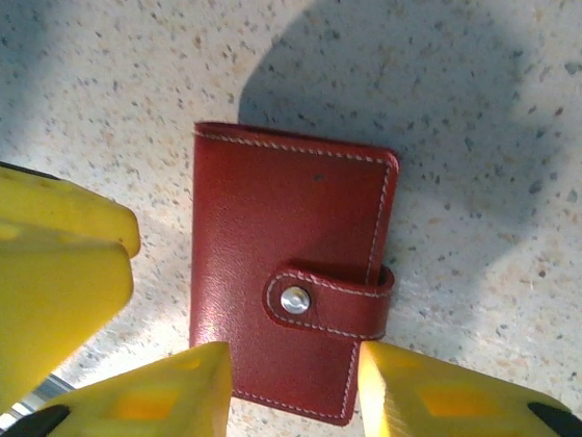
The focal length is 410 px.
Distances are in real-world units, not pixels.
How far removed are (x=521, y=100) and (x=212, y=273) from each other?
11.4cm

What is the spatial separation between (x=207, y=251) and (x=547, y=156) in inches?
4.46

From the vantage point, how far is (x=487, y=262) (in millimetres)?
133

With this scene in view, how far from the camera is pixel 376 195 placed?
0.414 feet

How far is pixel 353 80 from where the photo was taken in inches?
5.31

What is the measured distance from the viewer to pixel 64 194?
126 millimetres

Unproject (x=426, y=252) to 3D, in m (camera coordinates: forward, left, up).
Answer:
(0.141, -0.047, -0.012)

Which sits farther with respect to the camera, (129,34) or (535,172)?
(129,34)

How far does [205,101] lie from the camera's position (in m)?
0.160

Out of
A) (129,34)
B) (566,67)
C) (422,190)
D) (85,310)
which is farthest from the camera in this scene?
(129,34)

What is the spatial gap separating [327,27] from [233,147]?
0.167ft

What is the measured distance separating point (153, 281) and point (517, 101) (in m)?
0.168

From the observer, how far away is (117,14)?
16.5cm

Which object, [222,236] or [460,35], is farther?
[222,236]

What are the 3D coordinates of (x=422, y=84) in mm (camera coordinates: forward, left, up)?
(127, -41, 42)

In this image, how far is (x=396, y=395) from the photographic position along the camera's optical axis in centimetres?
6.6

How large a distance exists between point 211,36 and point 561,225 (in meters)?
0.135

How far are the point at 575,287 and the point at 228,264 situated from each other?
112 millimetres

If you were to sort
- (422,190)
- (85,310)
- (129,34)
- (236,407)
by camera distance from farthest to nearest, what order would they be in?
1. (236,407)
2. (129,34)
3. (422,190)
4. (85,310)

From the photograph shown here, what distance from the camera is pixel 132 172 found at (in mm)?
184

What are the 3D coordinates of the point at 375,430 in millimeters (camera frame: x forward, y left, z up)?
(78, -16, -41)

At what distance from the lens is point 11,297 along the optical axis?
0.074 m

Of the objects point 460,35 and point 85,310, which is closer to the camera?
point 85,310
